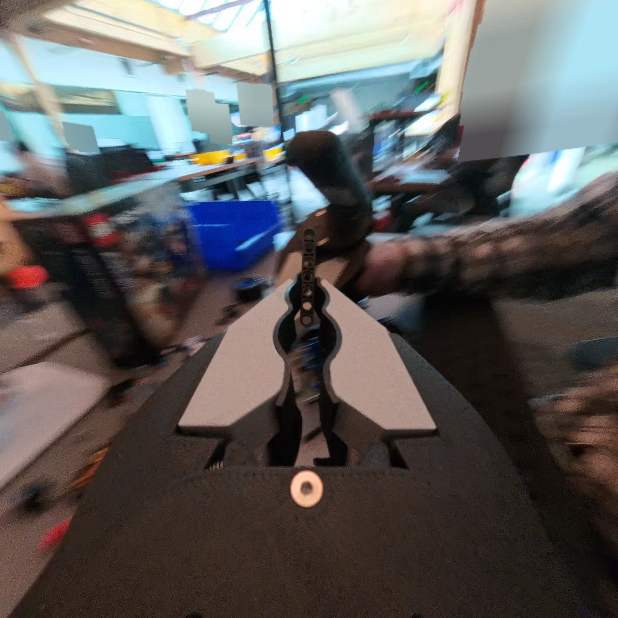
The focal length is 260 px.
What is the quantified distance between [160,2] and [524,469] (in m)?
7.878

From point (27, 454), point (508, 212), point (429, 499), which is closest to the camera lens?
point (429, 499)

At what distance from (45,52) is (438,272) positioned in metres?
7.733

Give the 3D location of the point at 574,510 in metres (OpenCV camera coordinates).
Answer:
(0.165, 0.126, 0.161)

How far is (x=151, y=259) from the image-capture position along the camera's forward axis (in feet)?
1.129

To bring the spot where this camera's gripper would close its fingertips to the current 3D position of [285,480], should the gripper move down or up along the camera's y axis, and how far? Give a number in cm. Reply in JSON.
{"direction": "down", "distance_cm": 4.9}

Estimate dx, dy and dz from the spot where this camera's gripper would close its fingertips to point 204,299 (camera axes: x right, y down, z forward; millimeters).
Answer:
(-188, -2, 317)

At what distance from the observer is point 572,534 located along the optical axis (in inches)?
6.00

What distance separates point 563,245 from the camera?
0.288 meters

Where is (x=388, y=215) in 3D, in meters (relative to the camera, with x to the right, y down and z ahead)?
(0.515, -0.609, 1.689)

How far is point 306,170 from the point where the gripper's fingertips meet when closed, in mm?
118

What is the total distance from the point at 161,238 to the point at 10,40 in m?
7.468

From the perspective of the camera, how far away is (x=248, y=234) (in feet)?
2.334

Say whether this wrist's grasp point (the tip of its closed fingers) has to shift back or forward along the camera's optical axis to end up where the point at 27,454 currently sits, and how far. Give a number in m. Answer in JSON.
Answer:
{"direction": "forward", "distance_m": 0.099}

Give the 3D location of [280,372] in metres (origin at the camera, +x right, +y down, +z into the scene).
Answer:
(-0.009, 0.019, 0.079)

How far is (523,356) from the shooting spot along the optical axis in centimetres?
118.8

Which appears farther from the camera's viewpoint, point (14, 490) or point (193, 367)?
point (14, 490)

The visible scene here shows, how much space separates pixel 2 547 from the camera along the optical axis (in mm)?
195

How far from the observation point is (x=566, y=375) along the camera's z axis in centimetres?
108.7

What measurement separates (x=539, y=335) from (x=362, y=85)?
4.891 meters

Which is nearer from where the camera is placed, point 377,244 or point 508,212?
point 377,244

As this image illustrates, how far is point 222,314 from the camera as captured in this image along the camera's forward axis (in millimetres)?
424

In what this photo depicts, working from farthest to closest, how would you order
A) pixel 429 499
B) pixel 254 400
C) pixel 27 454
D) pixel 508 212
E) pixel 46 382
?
pixel 508 212 > pixel 46 382 > pixel 27 454 > pixel 254 400 > pixel 429 499

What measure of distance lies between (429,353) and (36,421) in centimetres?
43.2

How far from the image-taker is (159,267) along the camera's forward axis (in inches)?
14.16

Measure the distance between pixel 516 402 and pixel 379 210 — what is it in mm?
1622

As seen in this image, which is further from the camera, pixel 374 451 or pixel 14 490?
pixel 14 490
